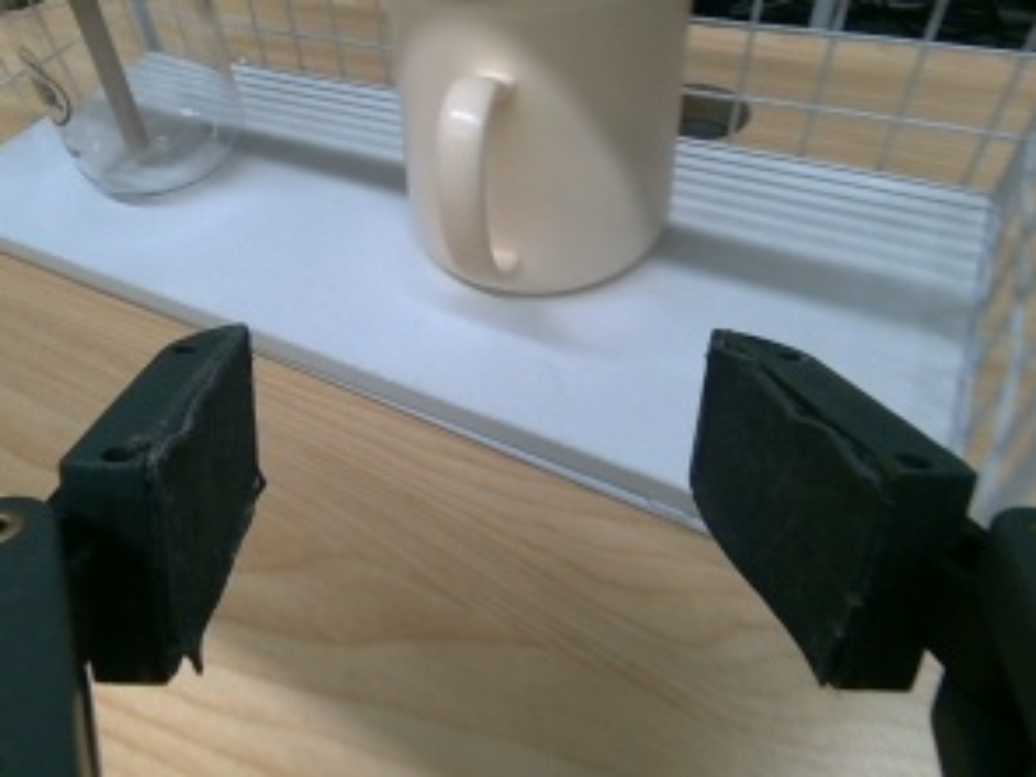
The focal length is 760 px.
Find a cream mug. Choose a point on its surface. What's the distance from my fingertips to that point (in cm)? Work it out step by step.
Where the fingertips would meet: at (475, 401), depth ≈ 11.2 cm
Cream mug: at (537, 19), depth ≈ 17.9 cm
Ahead = object depth − fingertip depth = 17.9 − 11.2 = 6.7 cm
Right of the fingertips ≈ 2.0 cm
Down from the fingertips ≈ -8.6 cm
Distance = √(ahead² + right² + down²) = √(6.7² + 2.0² + (-8.6)²) = 11.1 cm
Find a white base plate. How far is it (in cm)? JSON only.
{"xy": [817, 257], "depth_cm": 23.5}
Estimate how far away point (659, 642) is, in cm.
17.6
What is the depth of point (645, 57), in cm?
19.1
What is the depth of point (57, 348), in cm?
27.7
